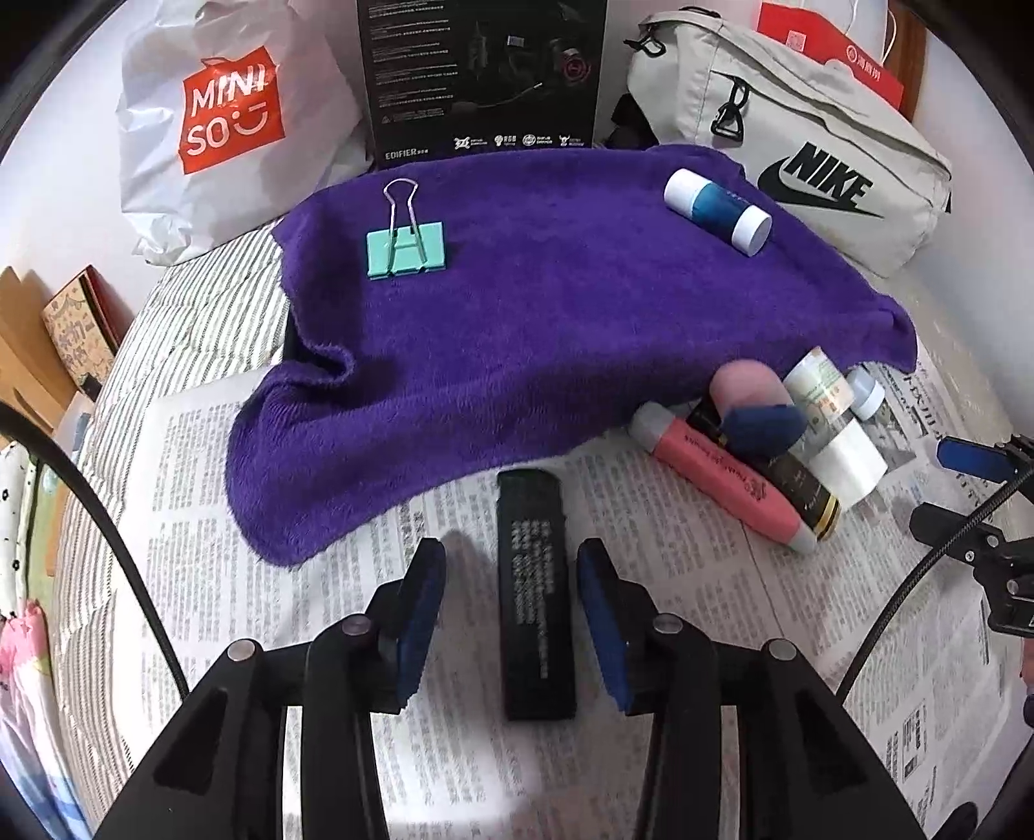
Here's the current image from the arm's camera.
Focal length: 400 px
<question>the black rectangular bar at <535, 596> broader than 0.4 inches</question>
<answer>yep</answer>
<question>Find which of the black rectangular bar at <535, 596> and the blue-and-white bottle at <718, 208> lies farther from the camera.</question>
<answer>My answer is the blue-and-white bottle.</answer>
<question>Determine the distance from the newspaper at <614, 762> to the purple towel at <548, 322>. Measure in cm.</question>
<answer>It comes to 17.1 centimeters.</answer>
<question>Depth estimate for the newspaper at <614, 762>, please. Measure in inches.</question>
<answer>Maybe 3.4 inches.</answer>
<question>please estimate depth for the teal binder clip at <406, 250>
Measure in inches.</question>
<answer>Estimated at 7.3 inches.</answer>
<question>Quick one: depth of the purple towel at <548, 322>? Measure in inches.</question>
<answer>The camera is 6.7 inches from the purple towel at <548, 322>.</answer>
